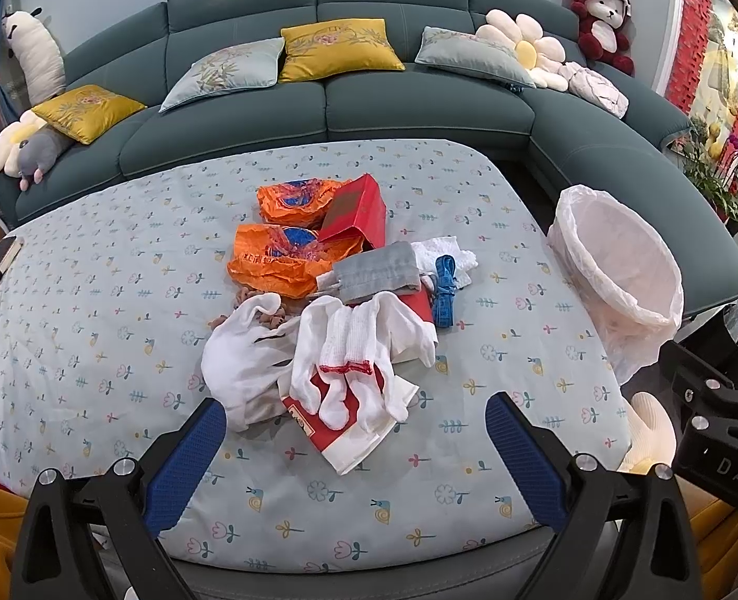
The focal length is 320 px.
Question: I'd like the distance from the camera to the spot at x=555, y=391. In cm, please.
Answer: 25.9

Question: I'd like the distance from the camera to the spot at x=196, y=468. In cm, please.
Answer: 8.0

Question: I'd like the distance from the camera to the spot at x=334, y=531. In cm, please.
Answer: 19.3

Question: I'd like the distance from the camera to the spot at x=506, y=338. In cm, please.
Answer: 29.3

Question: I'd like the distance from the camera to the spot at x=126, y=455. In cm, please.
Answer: 20.8

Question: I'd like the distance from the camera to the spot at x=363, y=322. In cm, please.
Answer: 24.7

